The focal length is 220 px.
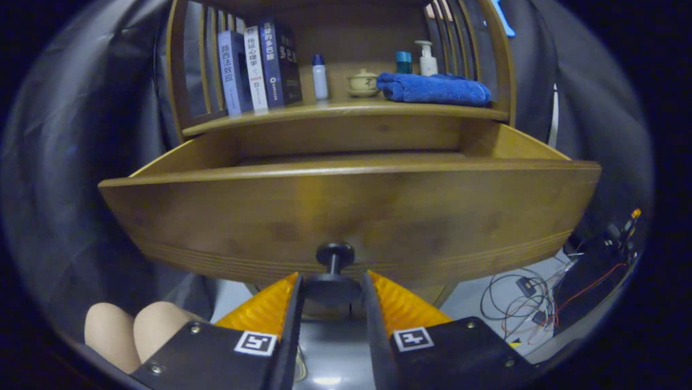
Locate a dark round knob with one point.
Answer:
[334, 267]

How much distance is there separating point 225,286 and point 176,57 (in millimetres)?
956

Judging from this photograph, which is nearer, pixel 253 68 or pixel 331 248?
pixel 331 248

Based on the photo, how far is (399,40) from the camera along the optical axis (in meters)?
0.48

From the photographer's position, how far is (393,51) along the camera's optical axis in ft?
1.66

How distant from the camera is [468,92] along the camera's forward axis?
0.945 ft

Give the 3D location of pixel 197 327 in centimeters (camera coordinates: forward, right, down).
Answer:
(6.0, -6.0, 6.3)

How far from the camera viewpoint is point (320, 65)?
0.46 m

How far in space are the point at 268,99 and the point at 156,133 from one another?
1.482 ft

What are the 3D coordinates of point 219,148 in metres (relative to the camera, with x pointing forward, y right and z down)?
(0.370, -0.240, -0.103)

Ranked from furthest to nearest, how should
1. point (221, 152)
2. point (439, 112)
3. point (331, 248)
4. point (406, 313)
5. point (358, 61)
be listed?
point (358, 61), point (221, 152), point (439, 112), point (331, 248), point (406, 313)

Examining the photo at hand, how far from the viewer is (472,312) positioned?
570 millimetres

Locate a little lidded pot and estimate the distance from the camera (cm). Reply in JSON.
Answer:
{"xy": [363, 83], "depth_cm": 46.5}

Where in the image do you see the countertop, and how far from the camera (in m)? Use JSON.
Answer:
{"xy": [340, 109], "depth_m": 0.281}

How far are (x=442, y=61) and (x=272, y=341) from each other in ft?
2.17

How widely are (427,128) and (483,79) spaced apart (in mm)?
173

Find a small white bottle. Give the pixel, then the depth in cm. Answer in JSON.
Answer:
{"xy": [319, 77], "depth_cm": 47.2}

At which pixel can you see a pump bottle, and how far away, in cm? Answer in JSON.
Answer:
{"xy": [427, 59], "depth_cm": 43.9}

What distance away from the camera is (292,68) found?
19.03 inches

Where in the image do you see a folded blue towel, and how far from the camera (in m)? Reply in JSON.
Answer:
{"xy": [434, 88], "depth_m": 0.292}

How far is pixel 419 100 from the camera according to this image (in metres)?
0.31

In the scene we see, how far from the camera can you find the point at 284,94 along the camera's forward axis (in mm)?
449

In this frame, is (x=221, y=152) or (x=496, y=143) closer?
(x=496, y=143)
